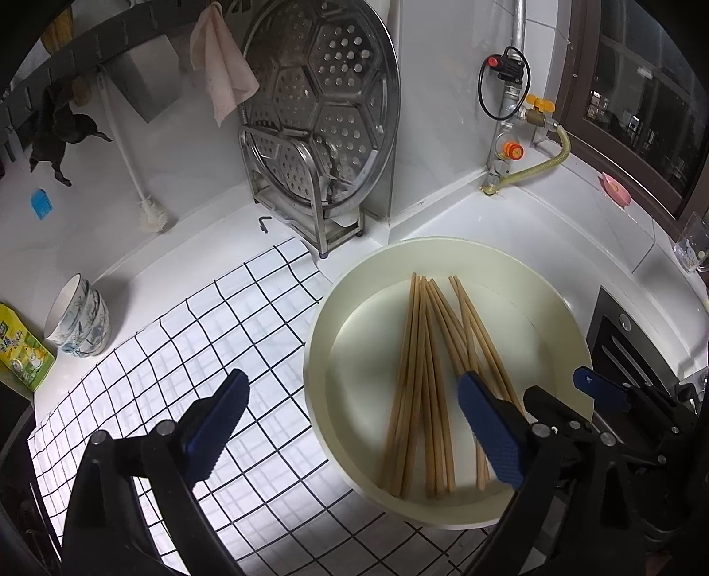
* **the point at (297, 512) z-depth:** 194mm.
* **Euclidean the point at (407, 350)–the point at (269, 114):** 345mm.
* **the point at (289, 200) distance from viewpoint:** 370mm.
